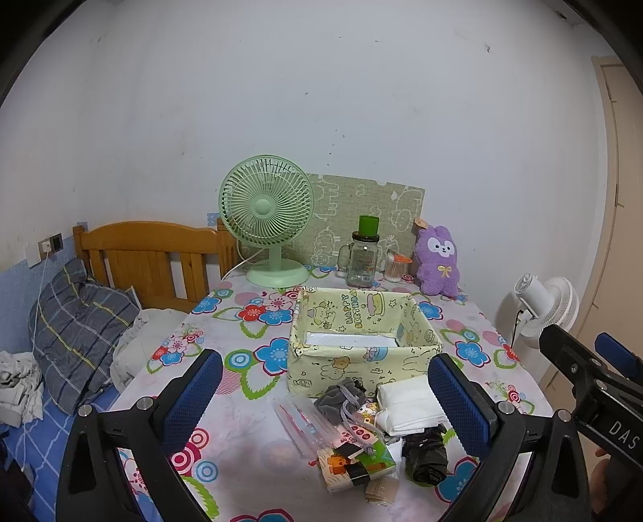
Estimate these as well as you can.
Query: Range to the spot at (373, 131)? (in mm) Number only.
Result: 611
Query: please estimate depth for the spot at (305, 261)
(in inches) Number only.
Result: 31
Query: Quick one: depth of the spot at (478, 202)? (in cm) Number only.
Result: 67
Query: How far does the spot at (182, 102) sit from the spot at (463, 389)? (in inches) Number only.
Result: 38
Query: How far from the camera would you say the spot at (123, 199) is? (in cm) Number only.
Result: 69
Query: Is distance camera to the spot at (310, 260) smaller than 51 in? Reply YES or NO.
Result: YES
